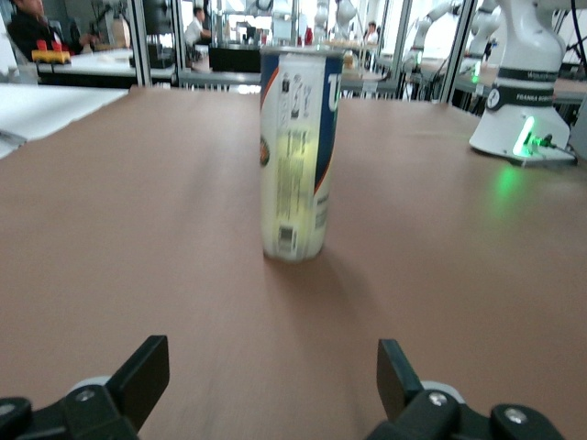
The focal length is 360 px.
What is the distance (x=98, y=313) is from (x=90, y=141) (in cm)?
54.8

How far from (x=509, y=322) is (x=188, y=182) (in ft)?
1.54

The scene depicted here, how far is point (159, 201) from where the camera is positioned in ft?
1.66

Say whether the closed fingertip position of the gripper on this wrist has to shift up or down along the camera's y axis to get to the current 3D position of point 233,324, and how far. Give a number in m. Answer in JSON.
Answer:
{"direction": "down", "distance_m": 0.025}

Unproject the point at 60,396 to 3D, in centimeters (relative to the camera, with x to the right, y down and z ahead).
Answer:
(-16.0, 11.7, 23.8)

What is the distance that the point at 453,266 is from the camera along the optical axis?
404 mm

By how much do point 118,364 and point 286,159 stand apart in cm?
21.8

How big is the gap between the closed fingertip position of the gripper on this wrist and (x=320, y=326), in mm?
151

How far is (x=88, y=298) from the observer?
323 mm

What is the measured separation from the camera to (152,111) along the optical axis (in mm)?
1002

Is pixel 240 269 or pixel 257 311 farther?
pixel 240 269

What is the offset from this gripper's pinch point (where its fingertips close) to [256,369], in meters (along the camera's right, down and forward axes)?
(-0.020, 0.047, 0.102)

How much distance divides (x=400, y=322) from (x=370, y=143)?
587mm

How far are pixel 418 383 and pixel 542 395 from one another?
0.21 m

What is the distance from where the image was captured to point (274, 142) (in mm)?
329

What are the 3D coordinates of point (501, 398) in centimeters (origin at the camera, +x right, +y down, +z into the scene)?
(14.9, 12.7, 25.6)

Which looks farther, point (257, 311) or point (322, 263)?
point (322, 263)

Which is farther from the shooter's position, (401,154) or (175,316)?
(401,154)

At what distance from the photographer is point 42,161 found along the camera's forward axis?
612mm

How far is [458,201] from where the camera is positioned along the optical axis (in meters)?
0.57

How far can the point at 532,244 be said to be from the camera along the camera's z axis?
0.46 metres

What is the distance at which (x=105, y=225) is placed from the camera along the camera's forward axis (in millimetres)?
439

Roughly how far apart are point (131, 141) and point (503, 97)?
802mm

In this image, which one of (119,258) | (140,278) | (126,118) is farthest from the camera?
(126,118)

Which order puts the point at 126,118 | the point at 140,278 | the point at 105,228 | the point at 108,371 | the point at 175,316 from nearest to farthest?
1. the point at 108,371
2. the point at 175,316
3. the point at 140,278
4. the point at 105,228
5. the point at 126,118

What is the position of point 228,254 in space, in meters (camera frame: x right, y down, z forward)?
(-0.076, 0.034, 0.400)

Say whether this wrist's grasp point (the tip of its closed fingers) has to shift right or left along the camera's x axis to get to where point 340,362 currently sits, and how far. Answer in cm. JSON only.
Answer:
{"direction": "right", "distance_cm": 4.5}
